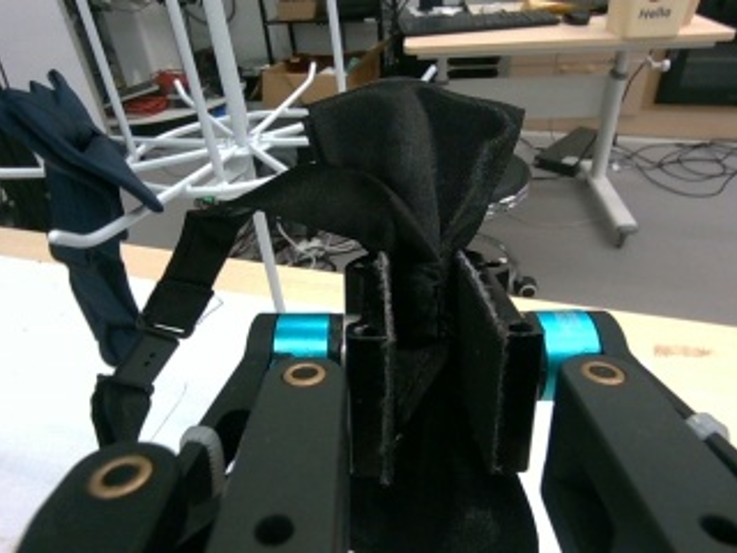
| the bunched black mask at x=424, y=150 camera depth | 0.11m |
| the point at x=242, y=49 depth from viewpoint | 3.20m |
| camera-to-point at x=477, y=346 distance | 0.09m |
| which nearer the point at x=206, y=81 vs the point at x=673, y=70 | the point at x=673, y=70 |
| d(the point at x=127, y=28, the bunched black mask at x=424, y=150) | 3.14m |
| sensor-to-point at x=392, y=185 distance | 0.10m |
